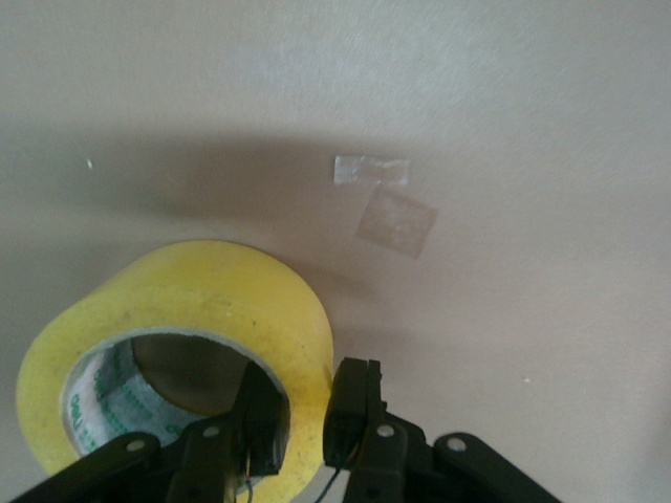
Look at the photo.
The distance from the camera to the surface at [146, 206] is 16.8 centimetres.
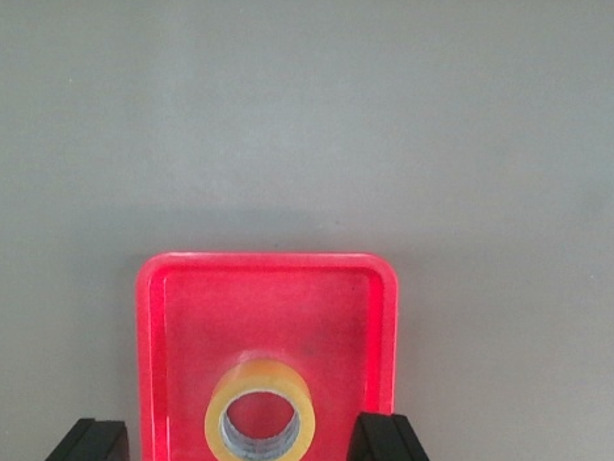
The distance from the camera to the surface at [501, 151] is 54.5 centimetres.
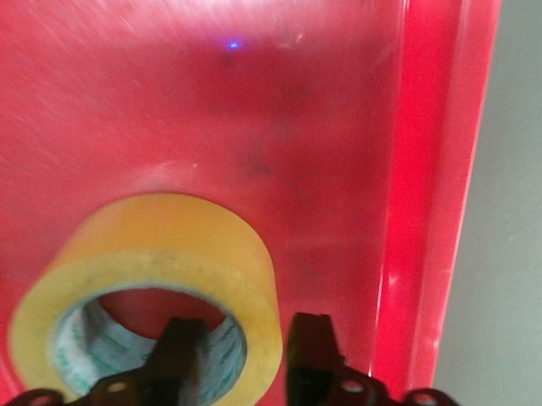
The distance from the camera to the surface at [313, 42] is 16.2 centimetres.
